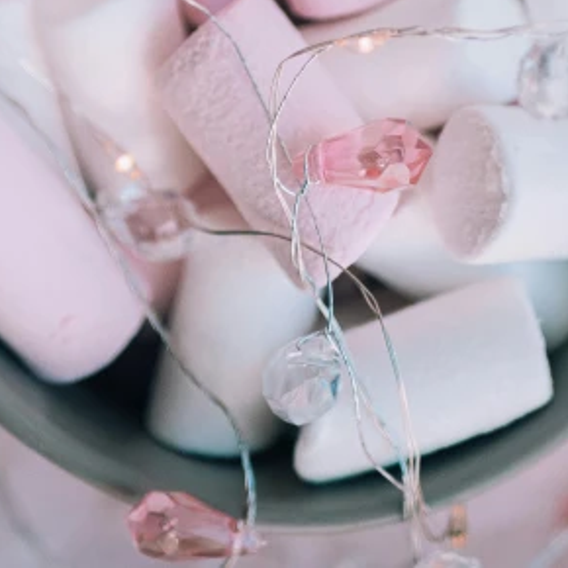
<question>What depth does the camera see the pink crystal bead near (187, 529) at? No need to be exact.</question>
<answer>Its depth is about 21 cm.</answer>
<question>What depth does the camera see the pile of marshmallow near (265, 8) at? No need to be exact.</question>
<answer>Its depth is about 21 cm.</answer>
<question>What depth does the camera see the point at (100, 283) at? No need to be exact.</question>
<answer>Its depth is about 22 cm.</answer>
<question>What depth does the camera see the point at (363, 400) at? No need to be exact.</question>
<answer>Its depth is about 21 cm.</answer>
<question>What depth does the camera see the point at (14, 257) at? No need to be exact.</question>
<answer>Its depth is about 21 cm.</answer>
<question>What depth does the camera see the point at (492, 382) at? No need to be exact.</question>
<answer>Its depth is about 21 cm.</answer>
